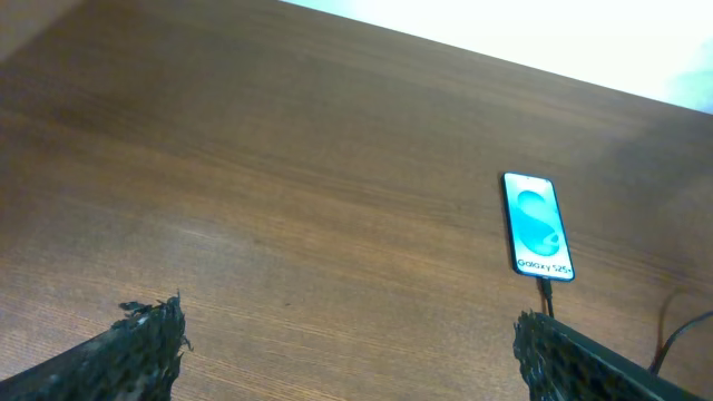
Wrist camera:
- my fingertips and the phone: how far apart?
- Around 44.9 cm, I'd say.
